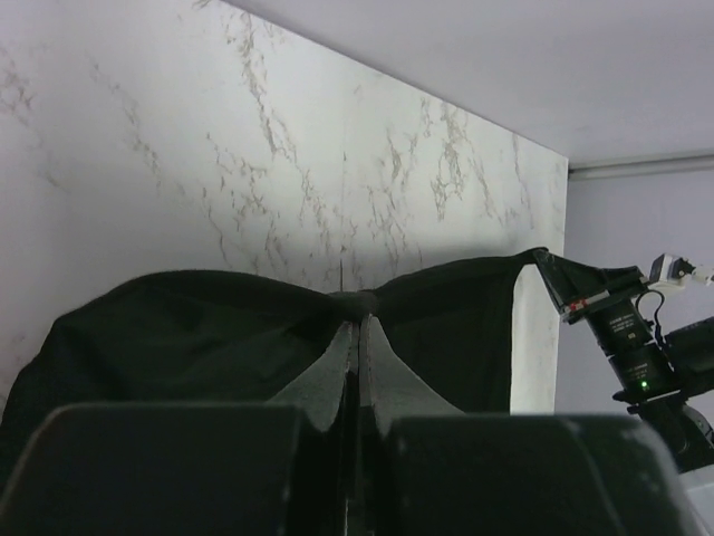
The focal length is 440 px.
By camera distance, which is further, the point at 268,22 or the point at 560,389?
the point at 560,389

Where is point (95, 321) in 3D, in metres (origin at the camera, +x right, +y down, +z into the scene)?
(-0.164, 0.031, 0.265)

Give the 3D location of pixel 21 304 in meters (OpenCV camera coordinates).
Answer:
(-0.191, 0.019, 0.242)

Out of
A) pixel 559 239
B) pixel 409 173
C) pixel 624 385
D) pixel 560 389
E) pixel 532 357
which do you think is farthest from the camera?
pixel 560 389

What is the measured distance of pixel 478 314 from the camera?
1.826 ft

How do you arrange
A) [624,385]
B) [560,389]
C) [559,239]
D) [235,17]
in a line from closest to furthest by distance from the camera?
[235,17] < [624,385] < [559,239] < [560,389]

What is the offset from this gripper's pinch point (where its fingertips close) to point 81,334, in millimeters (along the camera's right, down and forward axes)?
(-167, 20, 110)

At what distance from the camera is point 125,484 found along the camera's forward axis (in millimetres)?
30

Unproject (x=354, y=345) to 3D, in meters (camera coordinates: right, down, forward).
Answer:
(-0.002, 0.020, 0.114)

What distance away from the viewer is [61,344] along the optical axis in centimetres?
25.2

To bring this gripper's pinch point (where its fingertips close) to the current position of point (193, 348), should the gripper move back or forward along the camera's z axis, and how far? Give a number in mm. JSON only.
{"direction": "forward", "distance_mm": 158}

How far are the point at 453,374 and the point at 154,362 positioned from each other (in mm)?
351

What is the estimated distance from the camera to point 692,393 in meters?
0.471

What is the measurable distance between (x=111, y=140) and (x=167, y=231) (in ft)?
0.214

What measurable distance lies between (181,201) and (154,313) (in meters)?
0.078

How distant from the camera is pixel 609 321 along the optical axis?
51.5 centimetres

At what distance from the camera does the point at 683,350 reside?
47.5 cm

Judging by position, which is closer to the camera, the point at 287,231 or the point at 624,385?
the point at 287,231

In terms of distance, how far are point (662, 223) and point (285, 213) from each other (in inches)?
26.08

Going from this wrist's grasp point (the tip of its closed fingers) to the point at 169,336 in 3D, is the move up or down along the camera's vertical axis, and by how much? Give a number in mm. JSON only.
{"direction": "down", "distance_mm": 27}

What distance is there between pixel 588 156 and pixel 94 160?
0.735 m

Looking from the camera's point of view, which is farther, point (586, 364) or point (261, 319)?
point (586, 364)

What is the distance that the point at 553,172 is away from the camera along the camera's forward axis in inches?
28.33

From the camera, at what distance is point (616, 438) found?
3.2 centimetres

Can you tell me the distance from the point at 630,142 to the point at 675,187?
143 millimetres

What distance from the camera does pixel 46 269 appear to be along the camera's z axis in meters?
0.249

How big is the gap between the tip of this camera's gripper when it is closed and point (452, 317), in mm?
394
